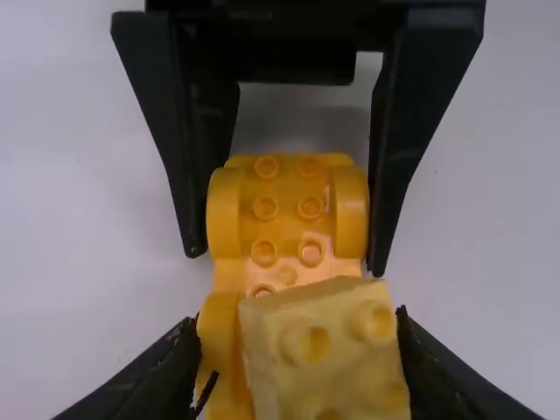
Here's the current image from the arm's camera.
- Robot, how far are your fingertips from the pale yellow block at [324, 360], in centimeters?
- approximately 1.9 centimeters
